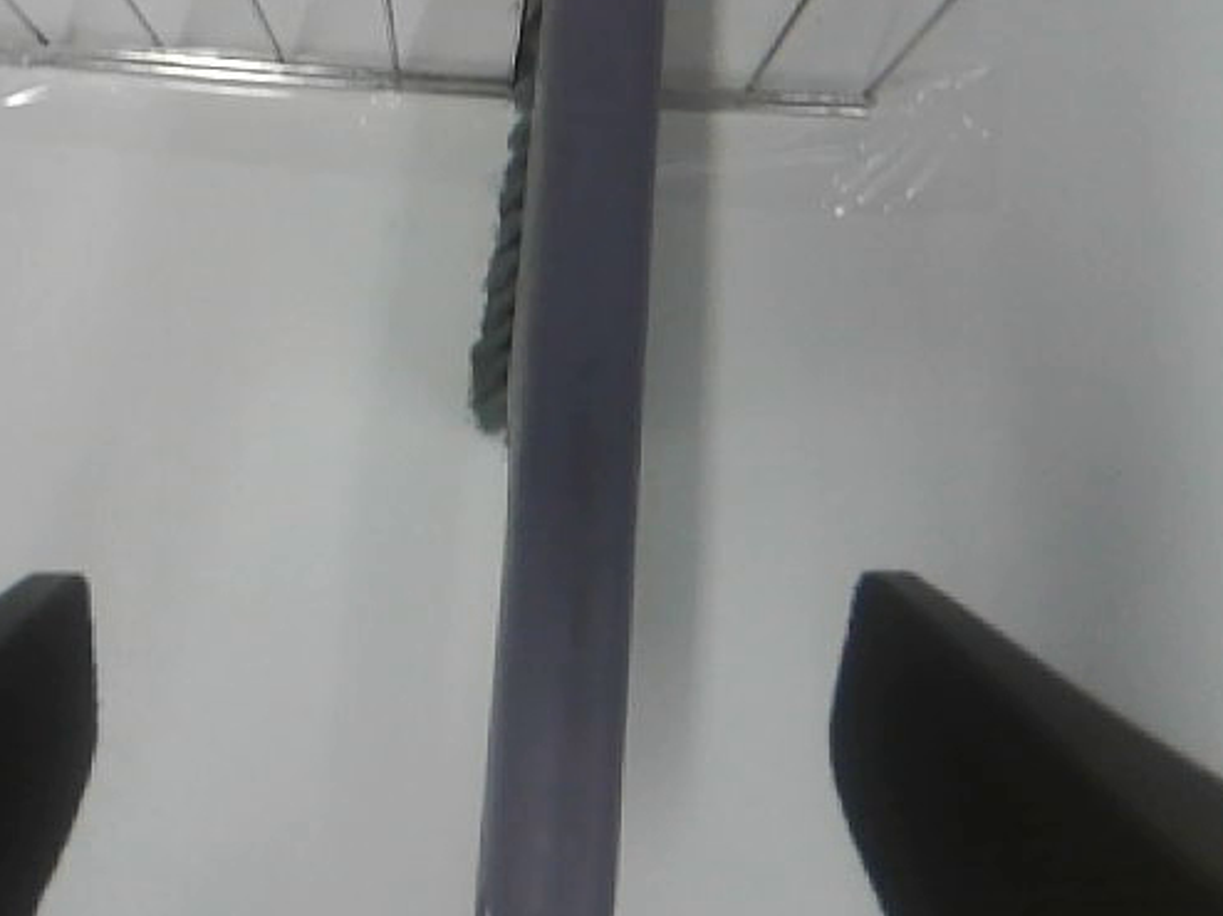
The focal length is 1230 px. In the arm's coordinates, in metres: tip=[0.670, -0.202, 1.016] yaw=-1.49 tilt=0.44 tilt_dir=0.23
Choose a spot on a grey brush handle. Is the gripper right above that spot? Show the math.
Grey brush handle: at (558, 719)
Spot straight below the gripper: (497, 536)
Offset right in the image ~ 0.013 m
Offset up in the image ~ -0.035 m
Image right, in the arm's axes = (cos(yaw), sin(yaw)) = (cos(-1.49), sin(-1.49)) = (0.081, -0.997)
Image up, in the arm's axes = (-sin(yaw), cos(yaw)) = (0.997, 0.081)
Move = offset right * image right + offset up * image up = 0.013 * (0.081, -0.997) + (-0.035) * (0.997, 0.081) = (-0.034, -0.016) m
Goal = tip + move = (0.670, -0.202) + (-0.034, -0.016) = (0.636, -0.218) m
Distance to move = sqrt((-0.034)**2 + (-0.016)**2) = 0.038 m
Lined up (within 0.02 m)? 0.038 >= 0.02, so no
